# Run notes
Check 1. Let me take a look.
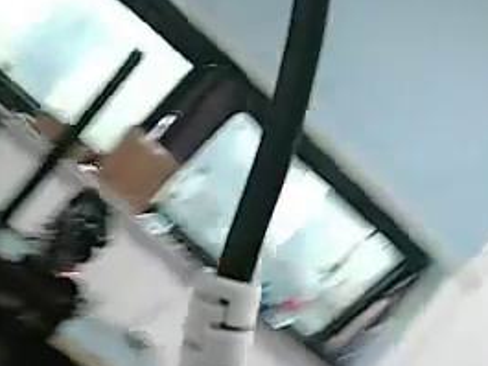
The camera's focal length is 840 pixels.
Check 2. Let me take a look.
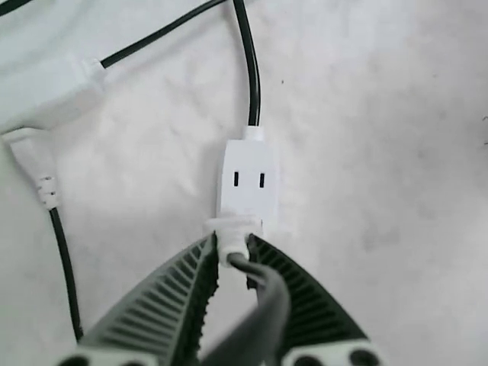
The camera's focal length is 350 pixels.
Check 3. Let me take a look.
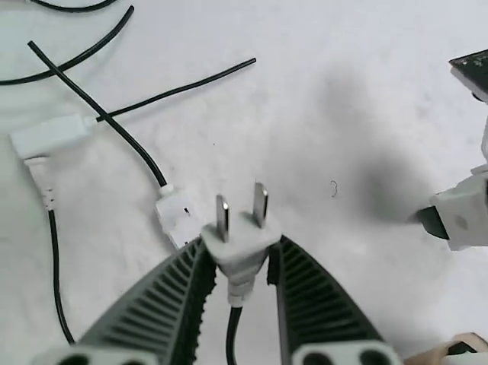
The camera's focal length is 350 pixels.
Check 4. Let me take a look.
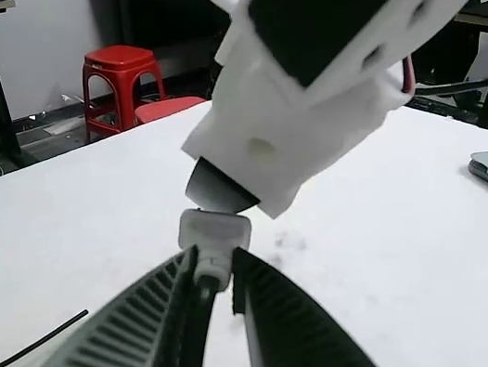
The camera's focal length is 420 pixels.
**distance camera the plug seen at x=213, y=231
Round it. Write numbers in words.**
Thirteen centimetres

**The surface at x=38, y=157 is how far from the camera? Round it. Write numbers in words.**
One hundred seventy-five centimetres

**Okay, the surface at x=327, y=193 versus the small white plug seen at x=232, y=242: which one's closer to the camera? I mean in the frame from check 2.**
The small white plug seen at x=232, y=242

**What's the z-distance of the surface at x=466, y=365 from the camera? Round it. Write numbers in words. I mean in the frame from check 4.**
Twenty-eight centimetres

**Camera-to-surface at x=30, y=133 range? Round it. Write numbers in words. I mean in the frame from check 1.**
One hundred eighty-seven centimetres

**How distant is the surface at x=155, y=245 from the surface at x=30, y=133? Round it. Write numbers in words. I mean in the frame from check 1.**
Thirty-eight centimetres

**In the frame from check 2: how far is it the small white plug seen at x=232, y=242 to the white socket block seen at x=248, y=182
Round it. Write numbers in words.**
Five centimetres

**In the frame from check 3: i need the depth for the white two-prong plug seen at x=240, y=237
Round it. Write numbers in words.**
Twelve centimetres

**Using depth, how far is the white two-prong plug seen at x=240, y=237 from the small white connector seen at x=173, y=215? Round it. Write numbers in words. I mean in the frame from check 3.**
Fifteen centimetres

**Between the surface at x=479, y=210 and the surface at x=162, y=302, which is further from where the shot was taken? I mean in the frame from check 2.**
The surface at x=479, y=210

